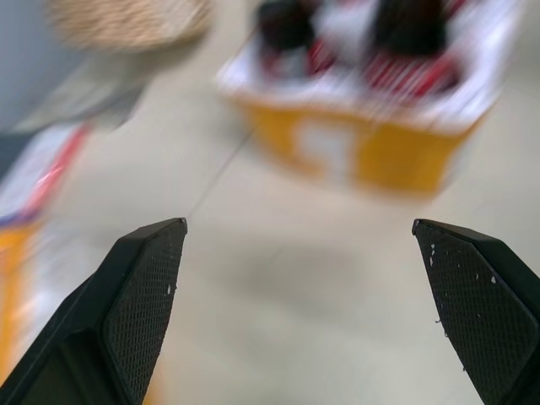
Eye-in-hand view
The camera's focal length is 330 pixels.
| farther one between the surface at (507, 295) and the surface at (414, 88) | The surface at (414, 88). |
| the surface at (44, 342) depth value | 6 cm. |
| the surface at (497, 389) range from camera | 7 cm. |
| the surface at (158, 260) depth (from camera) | 8 cm. |
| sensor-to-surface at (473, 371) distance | 7 cm. |
